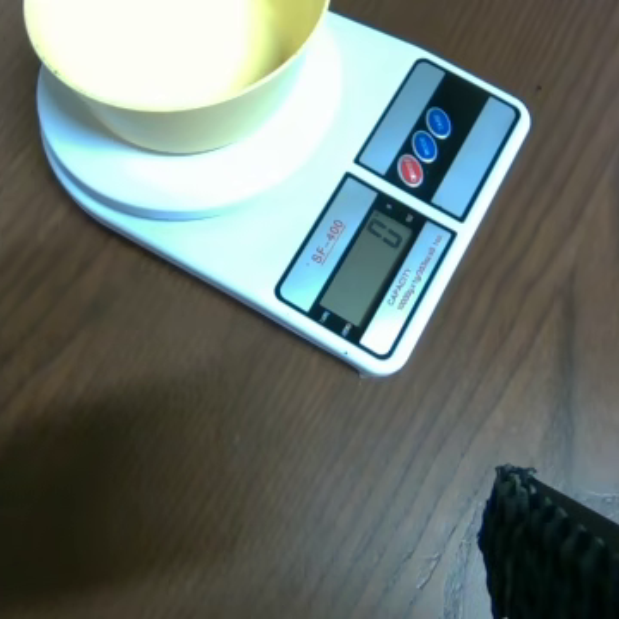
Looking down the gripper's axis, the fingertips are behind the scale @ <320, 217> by 6.6 inches.
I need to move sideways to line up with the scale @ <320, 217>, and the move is 1.6 inches to the right.
